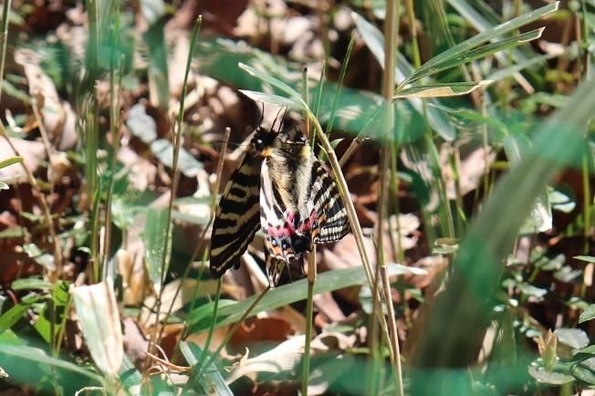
Distance from the thin grass stalk seen at x=173, y=166 to the mating butterfly pair seen at x=276, y=205? (Unit: meters) Roughly is fine.

Approximately 0.03 metres.

Depth estimate for the thin grass stalk seen at x=173, y=166, please. (Unit: meters) Roughly is fine.

Approximately 0.33 metres.

From the camera, how far is the mating butterfly pair seen at x=276, y=205? (Unit: meters) Roughly is fine.

Approximately 0.33 metres.

distance camera the green grass blade seen at x=282, y=296
(Unit: meters) Roughly is fine.

Approximately 0.37 metres.

